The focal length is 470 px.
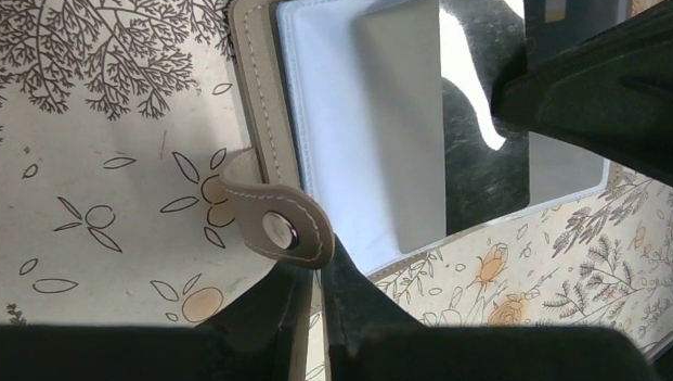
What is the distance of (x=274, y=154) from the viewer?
13.2 centimetres

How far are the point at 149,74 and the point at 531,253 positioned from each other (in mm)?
191

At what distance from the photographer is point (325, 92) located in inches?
5.28

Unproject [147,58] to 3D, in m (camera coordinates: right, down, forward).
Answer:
(-0.047, -0.033, 0.113)

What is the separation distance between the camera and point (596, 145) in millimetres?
145

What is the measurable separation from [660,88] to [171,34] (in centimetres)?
13.3

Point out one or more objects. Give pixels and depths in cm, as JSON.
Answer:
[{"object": "whitish-grey card", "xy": [404, 122], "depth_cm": 14.9}, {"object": "grey snap strap", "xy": [280, 225], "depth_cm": 12.2}, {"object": "glossy dark card", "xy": [480, 149], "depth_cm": 16.5}]

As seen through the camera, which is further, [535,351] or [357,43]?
[357,43]

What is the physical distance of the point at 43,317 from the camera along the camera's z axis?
118mm

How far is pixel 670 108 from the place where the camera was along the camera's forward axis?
0.13 m

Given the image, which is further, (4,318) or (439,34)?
(439,34)

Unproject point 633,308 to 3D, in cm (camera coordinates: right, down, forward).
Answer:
(19.6, 7.8, 31.1)

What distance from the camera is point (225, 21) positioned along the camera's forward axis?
120 millimetres

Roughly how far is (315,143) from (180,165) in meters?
0.04

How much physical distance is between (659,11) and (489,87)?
0.164ft

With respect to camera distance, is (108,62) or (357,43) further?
(357,43)

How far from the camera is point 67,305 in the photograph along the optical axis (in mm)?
120

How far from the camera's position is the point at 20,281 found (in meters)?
0.11
